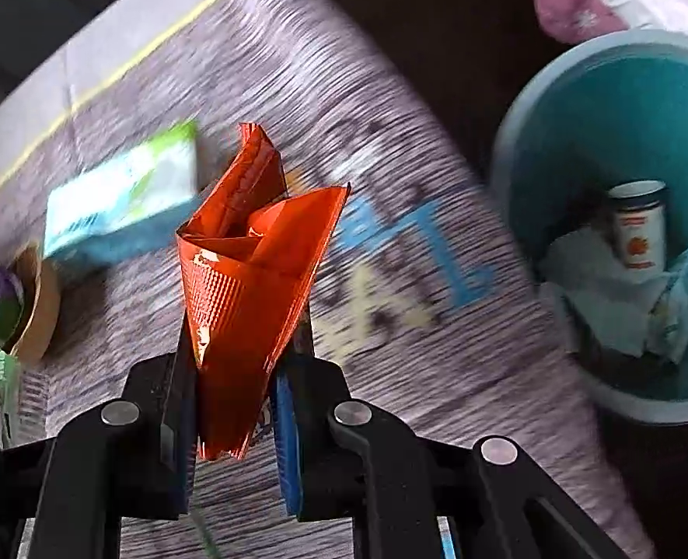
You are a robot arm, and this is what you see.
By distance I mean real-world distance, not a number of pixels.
### How far do you reckon the spot at pixel (x=598, y=152) is from the spot at pixel (x=284, y=117)?
I'd say 0.266 meters.

### In terms of distance from the camera, does the spot at pixel (x=522, y=141) exceed the spot at pixel (x=598, y=152)? True or false?
false

### Is the spot at pixel (x=165, y=28) or the spot at pixel (x=284, y=117) the nearer one?
The spot at pixel (x=284, y=117) is nearer.

### Which is the more faraway one, the spot at pixel (x=406, y=154) or the spot at pixel (x=77, y=158)?
The spot at pixel (x=77, y=158), I'd say.

### please estimate depth for the spot at pixel (x=180, y=194)
Approximately 0.224 meters.

### How distant is the spot at pixel (x=165, y=28) from the spot at pixel (x=180, y=194)?
It's about 0.214 meters.

